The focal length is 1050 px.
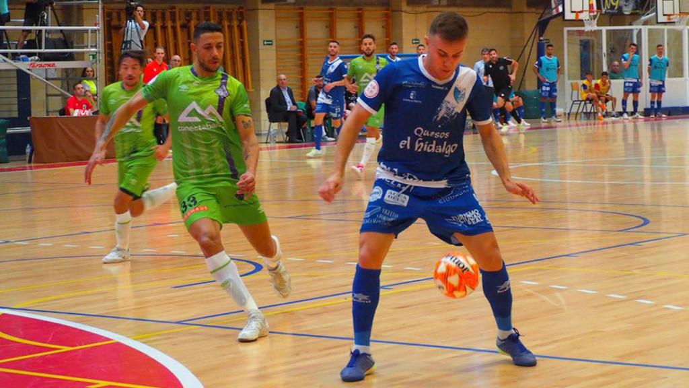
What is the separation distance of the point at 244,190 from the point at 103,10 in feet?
77.3

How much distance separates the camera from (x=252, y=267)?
8.52m

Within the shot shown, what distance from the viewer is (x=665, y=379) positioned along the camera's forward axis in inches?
189

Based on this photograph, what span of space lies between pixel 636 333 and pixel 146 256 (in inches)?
194

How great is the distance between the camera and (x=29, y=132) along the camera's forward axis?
76.6ft

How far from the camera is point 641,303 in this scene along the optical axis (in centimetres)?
655

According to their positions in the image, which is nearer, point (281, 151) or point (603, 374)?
point (603, 374)

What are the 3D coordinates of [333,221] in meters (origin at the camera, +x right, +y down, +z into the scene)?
(-0.12, 0.29, 11.28)

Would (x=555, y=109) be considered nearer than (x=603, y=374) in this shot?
No

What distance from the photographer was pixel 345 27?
33.2 metres

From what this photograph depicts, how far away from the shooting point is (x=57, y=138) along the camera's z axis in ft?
70.6

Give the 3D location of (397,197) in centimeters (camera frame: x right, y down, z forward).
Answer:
(26, 2, 514)

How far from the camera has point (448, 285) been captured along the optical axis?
544 cm

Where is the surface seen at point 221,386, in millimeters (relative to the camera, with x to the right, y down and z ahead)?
(-576, 904, 4938)

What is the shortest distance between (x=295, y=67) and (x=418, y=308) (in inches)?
1027

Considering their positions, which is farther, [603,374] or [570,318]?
[570,318]

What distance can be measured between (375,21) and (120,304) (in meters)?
27.7

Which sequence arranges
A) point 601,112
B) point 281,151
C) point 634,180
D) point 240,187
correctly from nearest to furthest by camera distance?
point 240,187
point 634,180
point 281,151
point 601,112

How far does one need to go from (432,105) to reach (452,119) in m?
0.13

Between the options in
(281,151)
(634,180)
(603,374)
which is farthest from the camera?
(281,151)

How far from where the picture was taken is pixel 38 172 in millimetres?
19453

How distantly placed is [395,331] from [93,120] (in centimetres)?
1689

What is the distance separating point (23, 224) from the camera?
11938 millimetres
